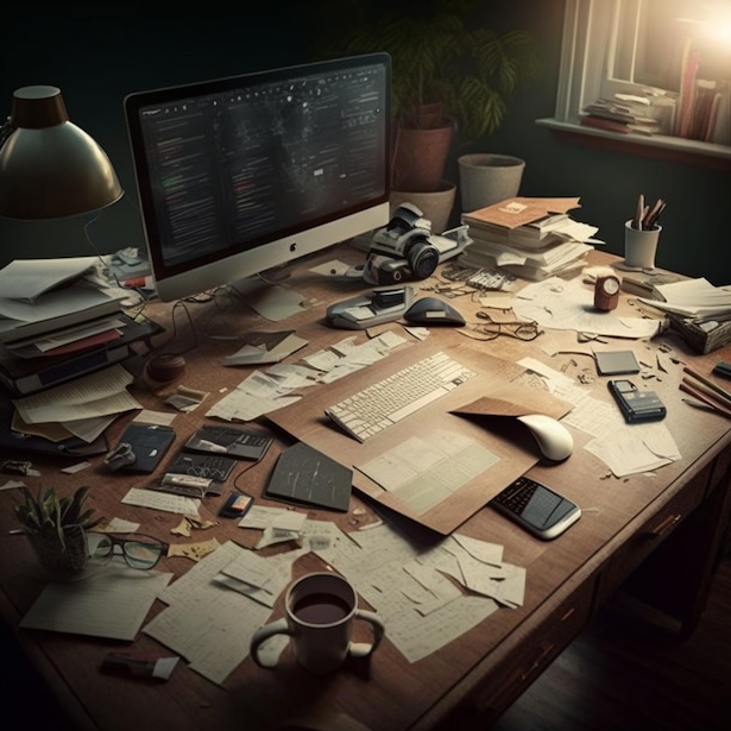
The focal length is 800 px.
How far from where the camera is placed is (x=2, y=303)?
1.56m

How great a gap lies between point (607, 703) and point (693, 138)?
5.59 feet

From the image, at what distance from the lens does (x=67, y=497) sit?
4.19 ft

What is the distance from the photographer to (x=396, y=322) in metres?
1.87

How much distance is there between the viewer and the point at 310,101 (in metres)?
1.81

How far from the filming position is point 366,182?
6.66 ft

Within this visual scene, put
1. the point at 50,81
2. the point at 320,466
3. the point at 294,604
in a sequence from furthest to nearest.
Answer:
1. the point at 50,81
2. the point at 320,466
3. the point at 294,604

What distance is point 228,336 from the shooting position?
181 cm

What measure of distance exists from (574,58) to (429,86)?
504 mm

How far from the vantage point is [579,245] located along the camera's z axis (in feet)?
7.06

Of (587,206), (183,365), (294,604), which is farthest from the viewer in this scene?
(587,206)

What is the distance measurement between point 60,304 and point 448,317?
0.84 m

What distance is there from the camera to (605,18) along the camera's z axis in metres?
2.68

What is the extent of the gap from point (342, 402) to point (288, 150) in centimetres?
65

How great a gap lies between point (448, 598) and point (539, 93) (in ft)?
7.36

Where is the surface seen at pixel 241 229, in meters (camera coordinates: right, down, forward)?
(-0.28, -0.30, 1.79)

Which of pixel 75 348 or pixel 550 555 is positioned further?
pixel 75 348

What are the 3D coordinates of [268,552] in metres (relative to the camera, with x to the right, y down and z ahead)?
(-0.15, 0.28, 1.19)

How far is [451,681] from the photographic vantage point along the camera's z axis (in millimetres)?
984

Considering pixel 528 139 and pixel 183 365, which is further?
pixel 528 139

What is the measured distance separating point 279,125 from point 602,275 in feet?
2.75

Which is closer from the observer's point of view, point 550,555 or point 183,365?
point 550,555

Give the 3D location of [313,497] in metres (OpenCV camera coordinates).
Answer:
(-0.08, 0.21, 1.28)
